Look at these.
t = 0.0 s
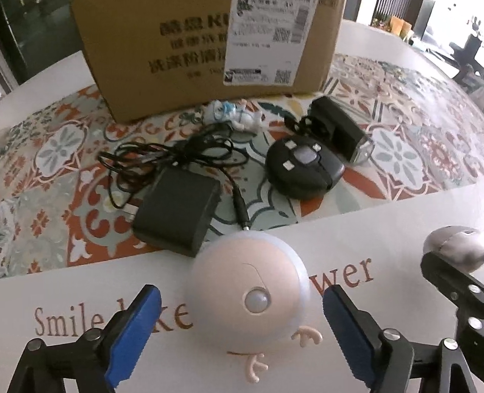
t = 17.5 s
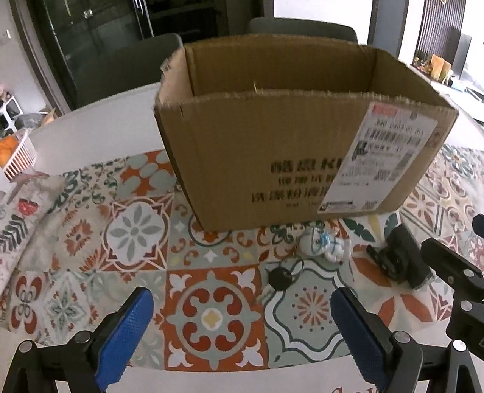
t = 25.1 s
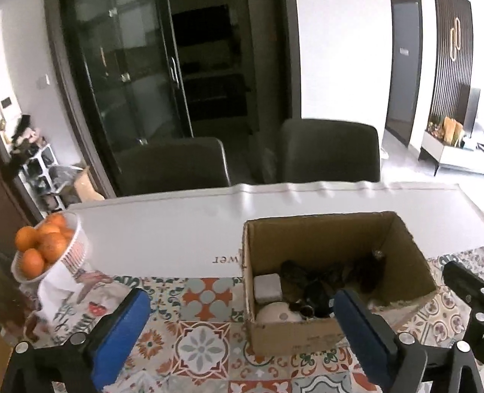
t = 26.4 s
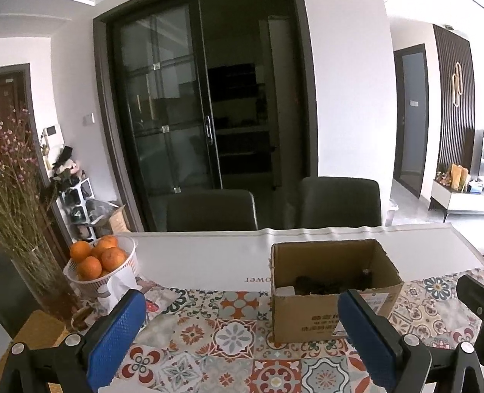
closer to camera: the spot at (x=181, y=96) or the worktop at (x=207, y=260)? worktop at (x=207, y=260)
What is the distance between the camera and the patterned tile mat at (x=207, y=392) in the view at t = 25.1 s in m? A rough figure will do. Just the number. 0.25
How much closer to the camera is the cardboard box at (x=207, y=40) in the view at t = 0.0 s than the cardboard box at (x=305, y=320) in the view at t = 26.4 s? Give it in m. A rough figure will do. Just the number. 0.19
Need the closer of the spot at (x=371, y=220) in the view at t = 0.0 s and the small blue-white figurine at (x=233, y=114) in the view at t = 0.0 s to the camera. spot at (x=371, y=220) in the view at t = 0.0 s
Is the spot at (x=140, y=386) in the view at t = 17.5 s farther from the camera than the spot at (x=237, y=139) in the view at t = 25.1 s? no
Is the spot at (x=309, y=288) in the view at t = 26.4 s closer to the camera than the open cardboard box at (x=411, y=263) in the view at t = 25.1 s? no
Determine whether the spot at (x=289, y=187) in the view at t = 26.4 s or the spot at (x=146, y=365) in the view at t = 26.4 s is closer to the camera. spot at (x=146, y=365) in the view at t = 26.4 s
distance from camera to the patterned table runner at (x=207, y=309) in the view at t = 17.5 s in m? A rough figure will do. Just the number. 0.19
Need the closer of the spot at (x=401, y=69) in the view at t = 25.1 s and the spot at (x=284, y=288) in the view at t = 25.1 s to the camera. spot at (x=284, y=288) in the view at t = 25.1 s
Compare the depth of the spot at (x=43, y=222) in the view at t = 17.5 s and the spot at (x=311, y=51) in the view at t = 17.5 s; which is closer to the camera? spot at (x=311, y=51) in the view at t = 17.5 s
